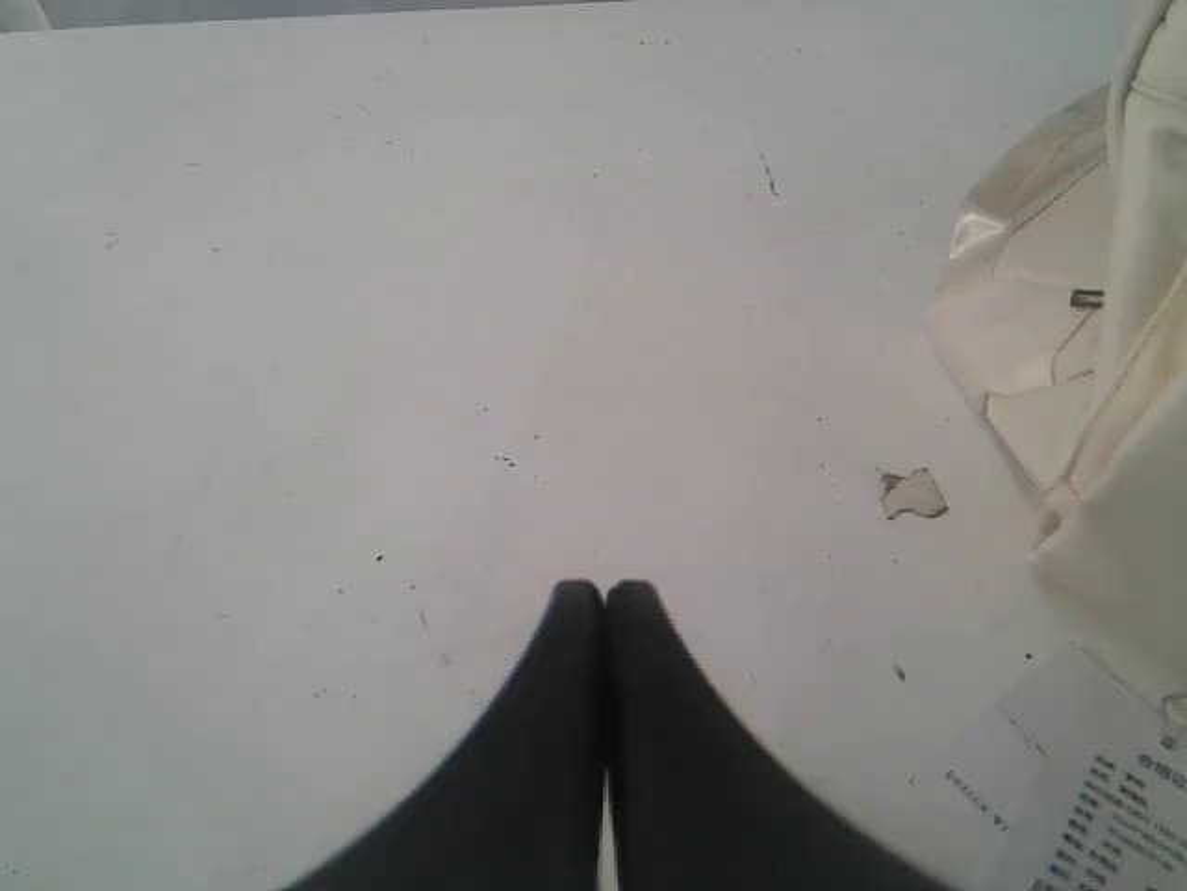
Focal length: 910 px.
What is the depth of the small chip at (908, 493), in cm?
28.9
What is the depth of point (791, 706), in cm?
24.8
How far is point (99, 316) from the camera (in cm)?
39.3
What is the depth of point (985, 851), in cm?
21.9
